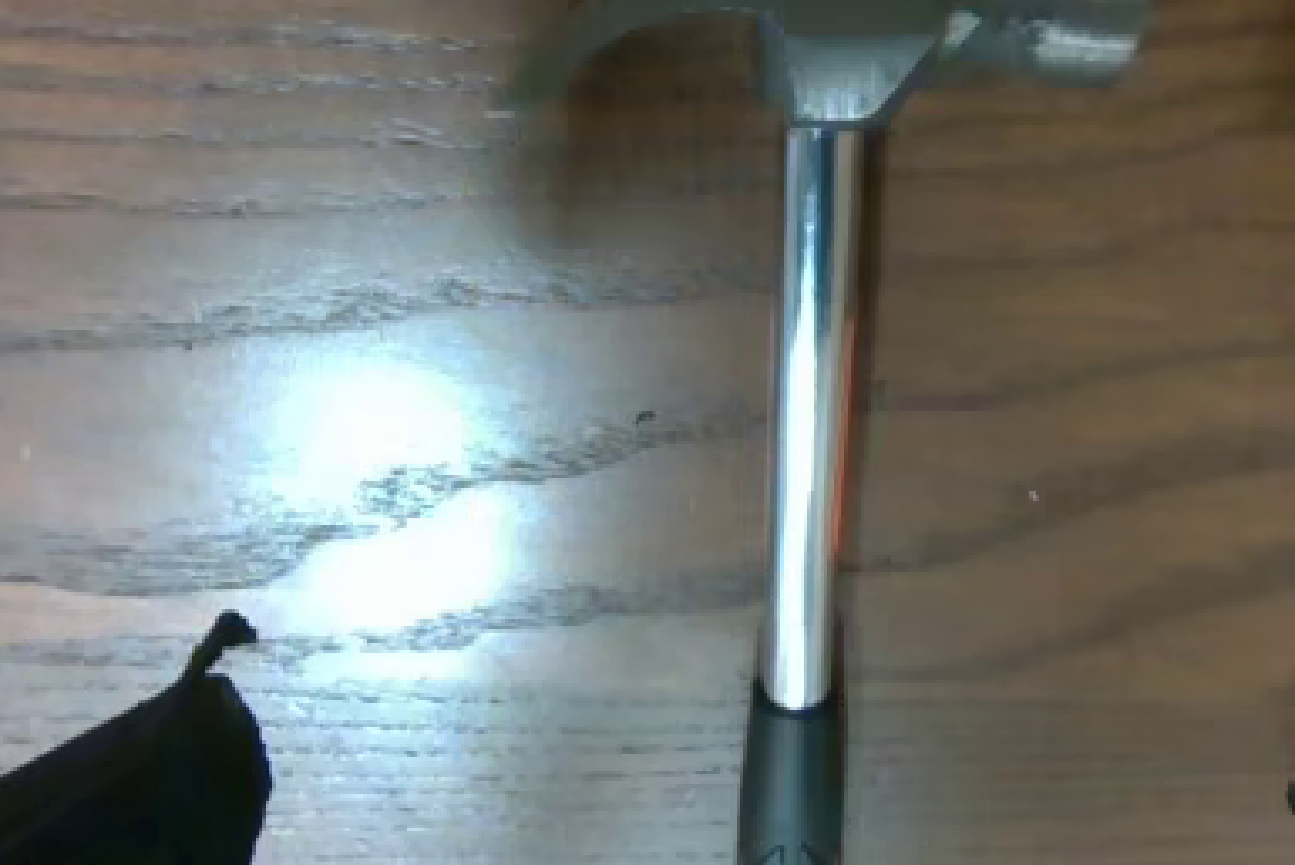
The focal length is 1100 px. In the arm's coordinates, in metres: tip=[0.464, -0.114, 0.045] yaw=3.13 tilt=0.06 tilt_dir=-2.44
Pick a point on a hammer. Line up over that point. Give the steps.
Hammer: pixel (812, 341)
Spot straight below the gripper: (755, 468)
Offset right in the picture ~ 0.007 m
Offset up in the picture ~ 0.020 m
Picture right, in the arm's axes = (cos(yaw), sin(yaw)) = (cos(3.13), sin(3.13)) = (-1.000, 0.012)
Picture up, in the arm's axes = (-sin(yaw), cos(yaw)) = (-0.012, -1.000)
Move = offset right * picture right + offset up * picture up = 0.007 * (-1.000, 0.012) + 0.020 * (-0.012, -1.000) = (-0.007, -0.020) m
Goal = tip + move = (0.464, -0.114) + (-0.007, -0.020) = (0.457, -0.134) m
Length of the move = sqrt((-0.007)**2 + (-0.020)**2) = 0.021 m
Lined up already (within 0.02 m)? 0.021 >= 0.02, so no
